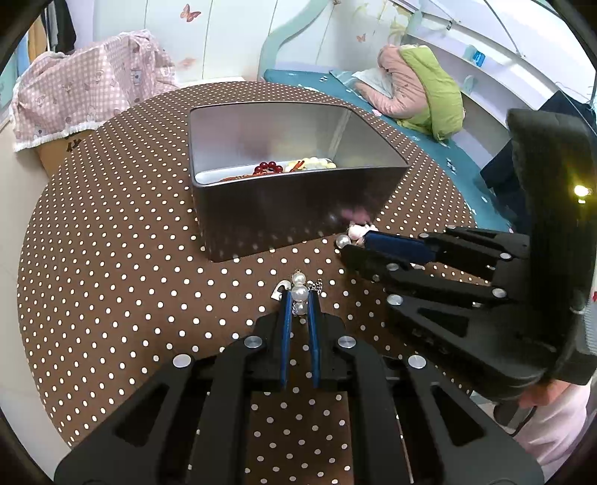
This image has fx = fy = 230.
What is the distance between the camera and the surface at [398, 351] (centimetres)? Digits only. 13.6
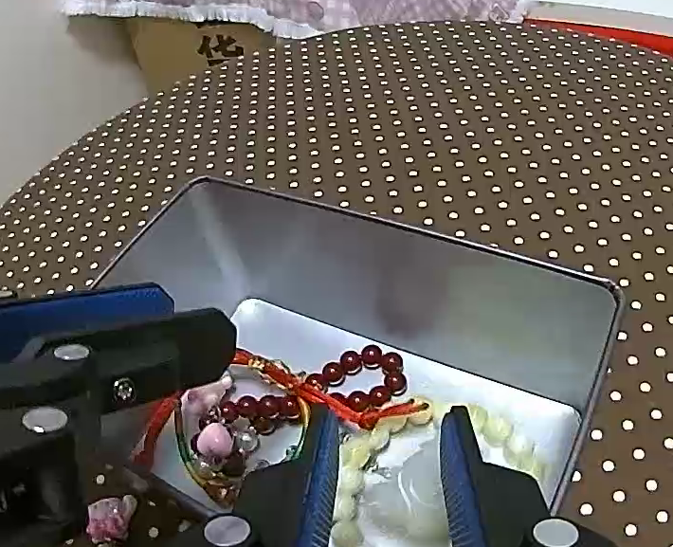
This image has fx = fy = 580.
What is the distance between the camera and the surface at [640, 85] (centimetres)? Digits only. 31.2
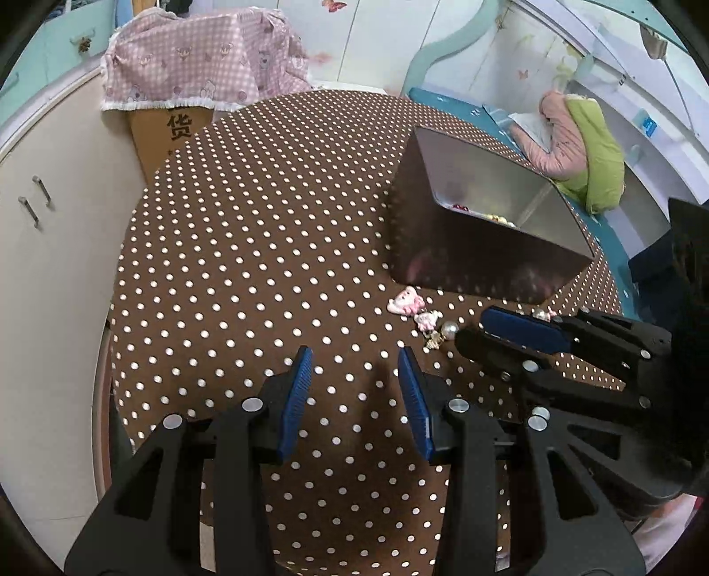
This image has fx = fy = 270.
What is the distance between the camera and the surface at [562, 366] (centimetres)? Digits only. 16.8
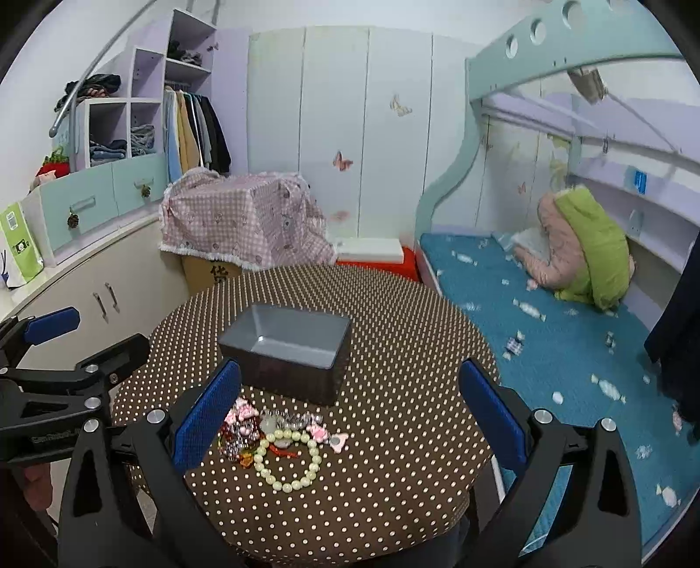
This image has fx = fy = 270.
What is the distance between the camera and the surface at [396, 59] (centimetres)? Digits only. 120.1
